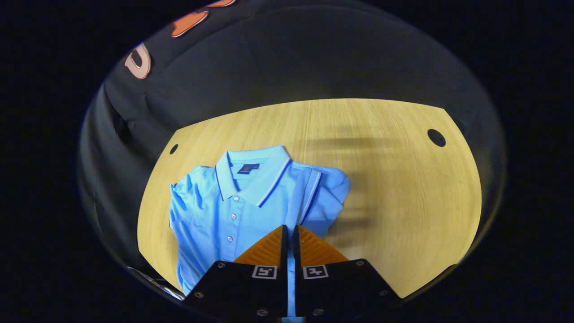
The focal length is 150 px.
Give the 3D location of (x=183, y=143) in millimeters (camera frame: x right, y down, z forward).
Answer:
(-403, -95, 438)

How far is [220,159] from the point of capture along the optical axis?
11.63 inches

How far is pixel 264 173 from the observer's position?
244 millimetres

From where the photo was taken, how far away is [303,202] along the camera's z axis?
17.8cm

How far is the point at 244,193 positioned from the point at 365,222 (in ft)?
0.653

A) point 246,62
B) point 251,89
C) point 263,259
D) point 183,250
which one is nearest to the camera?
point 263,259

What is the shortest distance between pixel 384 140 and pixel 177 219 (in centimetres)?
49.4

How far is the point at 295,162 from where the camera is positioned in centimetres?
25.0

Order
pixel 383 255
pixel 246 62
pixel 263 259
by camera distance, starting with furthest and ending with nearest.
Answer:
pixel 246 62 > pixel 383 255 > pixel 263 259

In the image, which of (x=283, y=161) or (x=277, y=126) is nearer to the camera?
(x=283, y=161)

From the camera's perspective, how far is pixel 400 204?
0.520ft

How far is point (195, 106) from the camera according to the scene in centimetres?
38.2

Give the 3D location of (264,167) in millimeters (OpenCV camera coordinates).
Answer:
(-41, 5, 251)

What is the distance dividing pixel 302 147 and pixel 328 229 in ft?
0.560

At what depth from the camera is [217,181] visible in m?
0.268

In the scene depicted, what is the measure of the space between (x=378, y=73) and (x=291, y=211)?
0.351 metres

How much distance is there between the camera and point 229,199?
0.238 m

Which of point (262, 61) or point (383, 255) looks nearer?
point (383, 255)

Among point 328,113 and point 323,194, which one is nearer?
point 323,194

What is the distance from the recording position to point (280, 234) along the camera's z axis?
0.118m

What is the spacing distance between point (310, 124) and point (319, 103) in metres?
0.088

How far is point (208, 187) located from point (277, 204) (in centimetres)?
16.1

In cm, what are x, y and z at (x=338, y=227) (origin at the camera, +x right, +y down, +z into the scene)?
(7.0, 9.8, 17.3)
